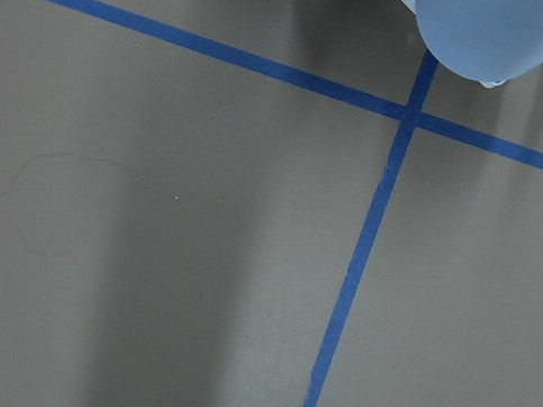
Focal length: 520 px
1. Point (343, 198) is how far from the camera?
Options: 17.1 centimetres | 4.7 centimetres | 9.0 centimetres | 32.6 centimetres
32.6 centimetres
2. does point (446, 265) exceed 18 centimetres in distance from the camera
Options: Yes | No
Yes
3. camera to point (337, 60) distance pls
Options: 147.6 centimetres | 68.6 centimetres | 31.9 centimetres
31.9 centimetres
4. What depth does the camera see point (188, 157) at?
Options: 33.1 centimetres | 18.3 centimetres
33.1 centimetres
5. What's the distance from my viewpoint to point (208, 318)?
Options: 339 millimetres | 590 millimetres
339 millimetres
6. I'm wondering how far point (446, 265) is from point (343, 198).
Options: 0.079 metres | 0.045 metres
0.079 metres
